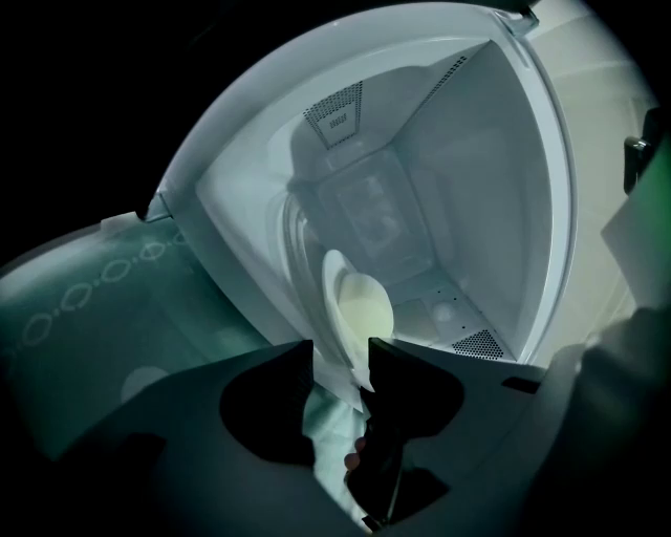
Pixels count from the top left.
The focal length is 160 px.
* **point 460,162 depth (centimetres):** 13.2
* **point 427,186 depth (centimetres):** 22.7
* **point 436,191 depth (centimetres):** 21.3
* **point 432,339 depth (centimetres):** 20.0
